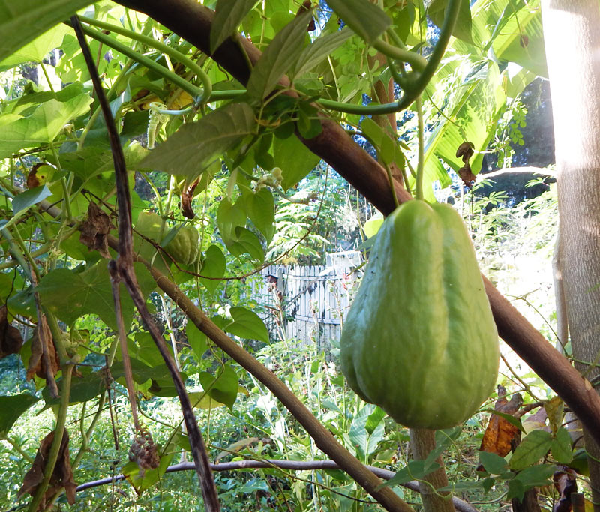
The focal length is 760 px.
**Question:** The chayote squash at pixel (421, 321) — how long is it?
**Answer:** 144 millimeters.

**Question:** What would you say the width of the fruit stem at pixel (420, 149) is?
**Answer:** 4 millimeters.

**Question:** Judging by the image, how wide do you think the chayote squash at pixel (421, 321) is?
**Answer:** 94 millimeters.

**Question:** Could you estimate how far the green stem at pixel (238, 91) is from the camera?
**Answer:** 530 millimeters.

